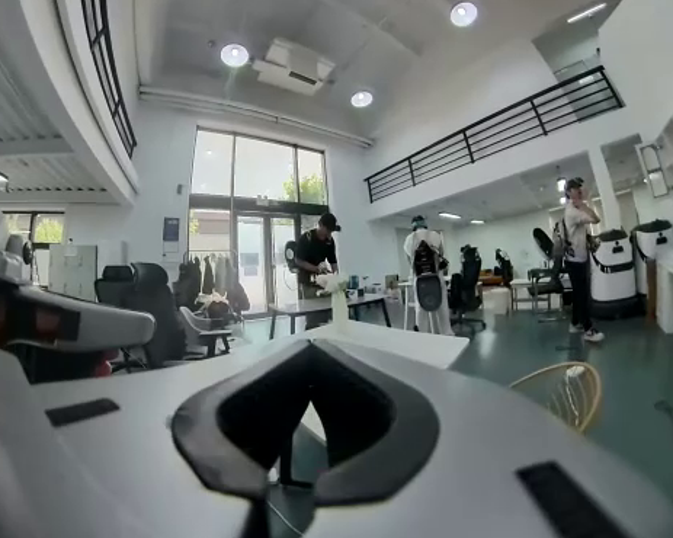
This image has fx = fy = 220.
Need depth of the surface at (194, 108) from the camera.
a) 5.6 feet b) 10.8 feet
Answer: b
How far back from the lens is the surface at (220, 284)?
a) 55.1 feet b) 26.2 feet c) 12.5 feet d) 5.9 feet
Answer: c
Okay, how far behind the surface at (160, 211) does the surface at (352, 192) sit?
a) 18.1 feet b) 38.1 feet c) 4.1 feet d) 8.6 feet
Answer: d
Who is nearer to the camera, the surface at (435, 338) or the surface at (502, 185)?
a) the surface at (435, 338) b) the surface at (502, 185)
Answer: a
From this vantage point, how far off is the surface at (371, 60)?
a) 7.6 feet b) 12.7 feet
Answer: b
how far away is the surface at (194, 108) from the surface at (502, 185)
a) 41.2 feet b) 21.6 feet
Answer: b
